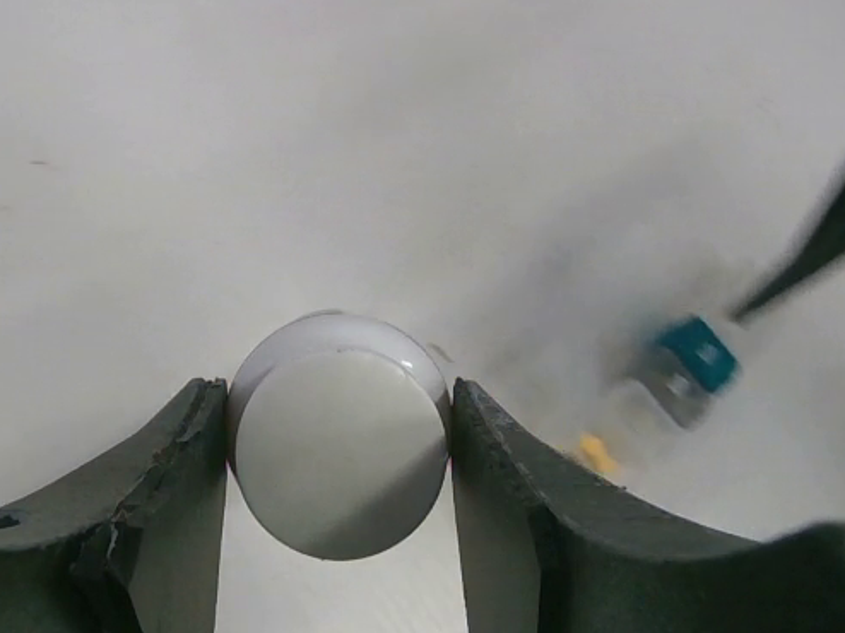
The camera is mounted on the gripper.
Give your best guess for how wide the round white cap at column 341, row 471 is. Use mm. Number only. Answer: 41
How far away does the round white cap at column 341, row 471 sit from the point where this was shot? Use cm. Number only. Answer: 12.3
